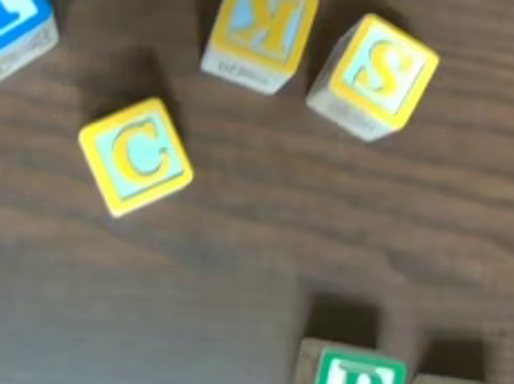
### I need the width of the yellow-faced cube at [137, 159]. No need to be exact.
roughly 3 centimeters

### Quick one: depth of the yellow-faced cube at [137, 159]? No need to be exact.
roughly 24 centimeters

